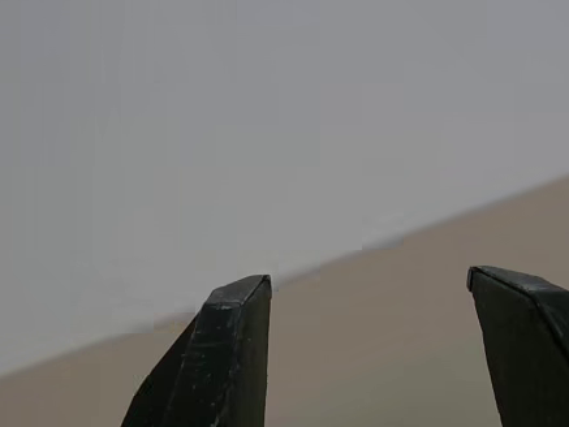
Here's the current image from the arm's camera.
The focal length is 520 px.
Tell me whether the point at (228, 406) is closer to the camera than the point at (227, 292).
Yes

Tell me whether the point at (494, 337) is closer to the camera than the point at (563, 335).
No

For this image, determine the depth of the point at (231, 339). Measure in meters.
0.070 m

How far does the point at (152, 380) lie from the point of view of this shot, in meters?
0.066 m

